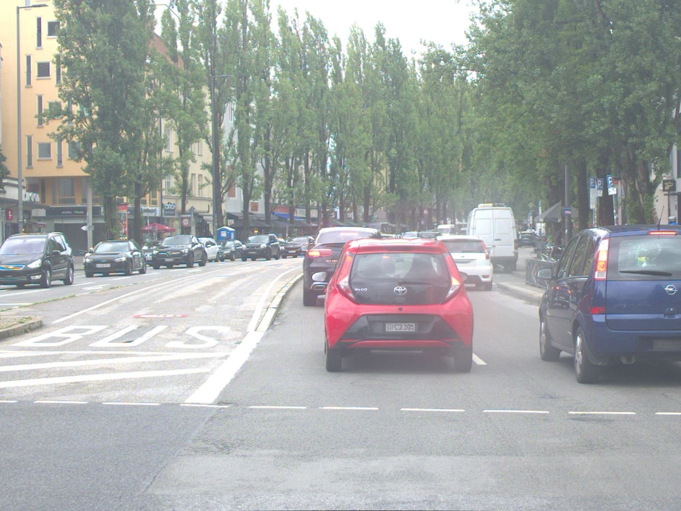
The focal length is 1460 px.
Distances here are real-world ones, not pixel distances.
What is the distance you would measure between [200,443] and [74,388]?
4.08 m

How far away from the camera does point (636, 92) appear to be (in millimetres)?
47490

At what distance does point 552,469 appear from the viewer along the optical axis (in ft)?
31.2

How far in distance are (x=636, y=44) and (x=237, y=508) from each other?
4057cm

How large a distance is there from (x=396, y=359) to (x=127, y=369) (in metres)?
3.09

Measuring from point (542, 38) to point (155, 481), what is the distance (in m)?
42.2

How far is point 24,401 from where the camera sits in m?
13.2

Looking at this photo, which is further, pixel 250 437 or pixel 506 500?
pixel 250 437

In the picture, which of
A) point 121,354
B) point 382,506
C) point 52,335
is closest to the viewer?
point 382,506

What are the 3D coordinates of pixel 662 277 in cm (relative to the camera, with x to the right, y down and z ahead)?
(310, 21, 1404)

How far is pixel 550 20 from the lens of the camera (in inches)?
2030

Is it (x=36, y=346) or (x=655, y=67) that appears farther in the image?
(x=655, y=67)

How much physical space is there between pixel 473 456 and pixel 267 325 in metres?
13.7

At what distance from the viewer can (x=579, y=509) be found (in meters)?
8.14

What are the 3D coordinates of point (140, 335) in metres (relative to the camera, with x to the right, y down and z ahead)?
(-2.99, 1.18, 21.78)

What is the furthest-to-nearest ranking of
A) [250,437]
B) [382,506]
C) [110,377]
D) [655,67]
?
[655,67]
[110,377]
[250,437]
[382,506]

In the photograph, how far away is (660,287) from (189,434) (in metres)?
5.05

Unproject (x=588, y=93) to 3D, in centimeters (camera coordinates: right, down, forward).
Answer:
(867, -561, 5091)

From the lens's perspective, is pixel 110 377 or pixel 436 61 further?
pixel 436 61

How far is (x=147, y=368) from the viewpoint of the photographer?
16.5 m

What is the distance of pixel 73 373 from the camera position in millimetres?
16009

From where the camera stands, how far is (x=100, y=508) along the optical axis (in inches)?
322

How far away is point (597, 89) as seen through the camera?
52.0 m
